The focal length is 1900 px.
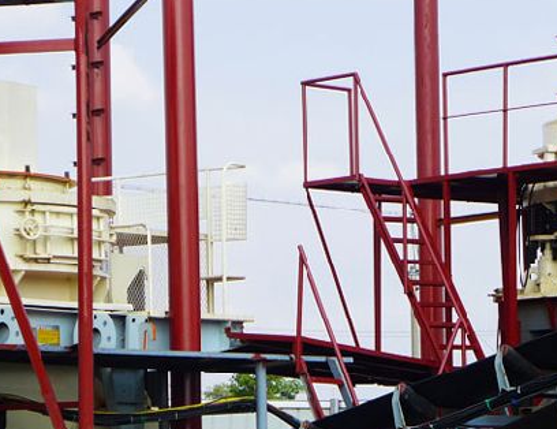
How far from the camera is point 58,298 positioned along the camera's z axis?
1942 cm

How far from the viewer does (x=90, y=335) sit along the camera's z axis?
53.7ft

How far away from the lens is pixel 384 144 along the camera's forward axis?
20.8 meters

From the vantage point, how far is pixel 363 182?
21343 millimetres

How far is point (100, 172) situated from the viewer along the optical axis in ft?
76.0

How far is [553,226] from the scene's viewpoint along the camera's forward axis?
21.9 m

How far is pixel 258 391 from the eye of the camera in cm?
1897

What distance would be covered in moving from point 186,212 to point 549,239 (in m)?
4.43

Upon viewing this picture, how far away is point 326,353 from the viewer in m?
20.1

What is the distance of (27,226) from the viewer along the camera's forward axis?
1923 centimetres

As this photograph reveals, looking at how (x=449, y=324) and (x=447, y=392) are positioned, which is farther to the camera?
(x=449, y=324)

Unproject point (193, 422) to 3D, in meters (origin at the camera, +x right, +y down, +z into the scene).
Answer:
(-0.91, 2.22, 20.23)

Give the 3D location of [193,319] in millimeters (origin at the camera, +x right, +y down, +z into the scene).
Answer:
(-890, 1089, 19822)

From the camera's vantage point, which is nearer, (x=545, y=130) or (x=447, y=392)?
(x=447, y=392)

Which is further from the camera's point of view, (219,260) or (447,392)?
(219,260)

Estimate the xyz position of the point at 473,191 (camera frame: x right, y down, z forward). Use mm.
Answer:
(2236, -258, 21934)

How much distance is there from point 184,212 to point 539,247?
4.47 metres

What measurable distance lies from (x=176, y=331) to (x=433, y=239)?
4.11 m

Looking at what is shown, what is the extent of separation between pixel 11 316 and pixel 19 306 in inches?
68.8

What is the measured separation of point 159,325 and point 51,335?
1.55 metres

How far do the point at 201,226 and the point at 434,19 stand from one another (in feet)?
21.8
